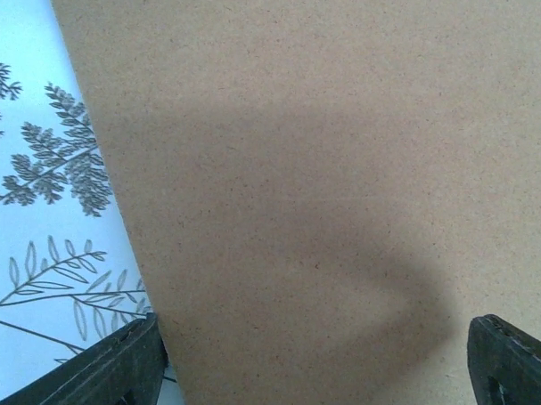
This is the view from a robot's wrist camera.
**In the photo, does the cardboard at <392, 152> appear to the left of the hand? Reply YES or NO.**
NO

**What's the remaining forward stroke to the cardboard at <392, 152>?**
3.4 cm

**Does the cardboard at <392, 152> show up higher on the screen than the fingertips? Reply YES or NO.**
YES

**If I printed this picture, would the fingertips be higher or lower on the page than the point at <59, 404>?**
higher

